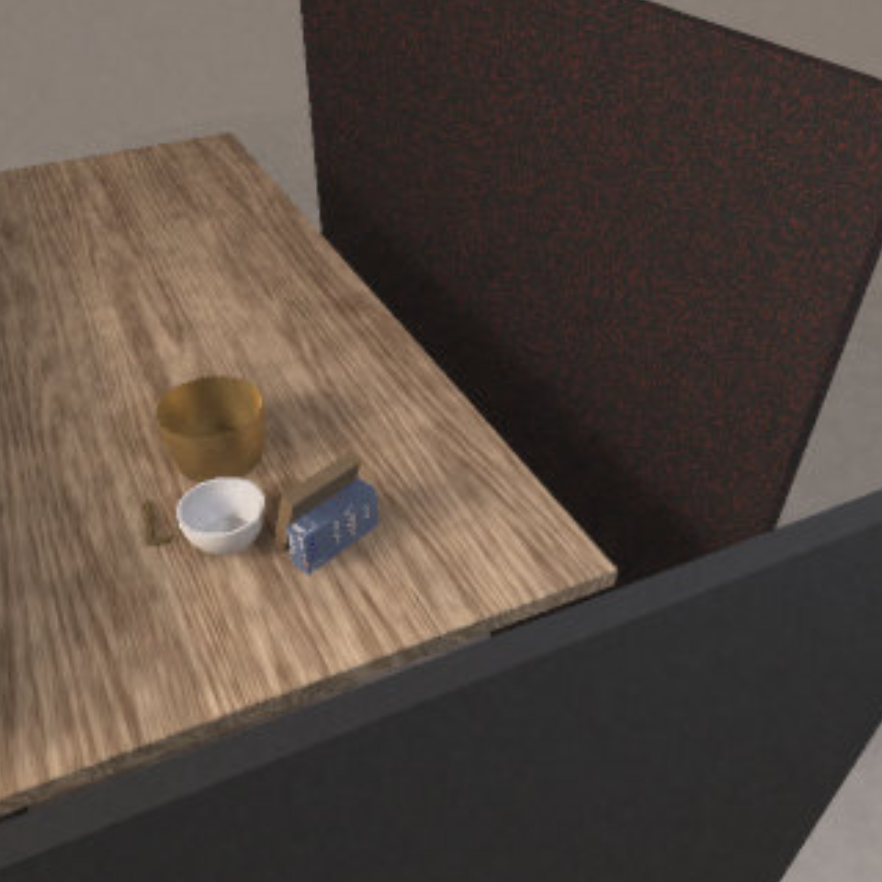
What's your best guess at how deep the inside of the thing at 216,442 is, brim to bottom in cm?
8.2 centimetres
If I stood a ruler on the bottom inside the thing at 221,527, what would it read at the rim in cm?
4.7 centimetres
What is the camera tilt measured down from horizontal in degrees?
38 degrees
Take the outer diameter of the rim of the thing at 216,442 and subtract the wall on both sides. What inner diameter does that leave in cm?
13.8 centimetres
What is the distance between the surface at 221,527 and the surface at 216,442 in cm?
11.1 centimetres
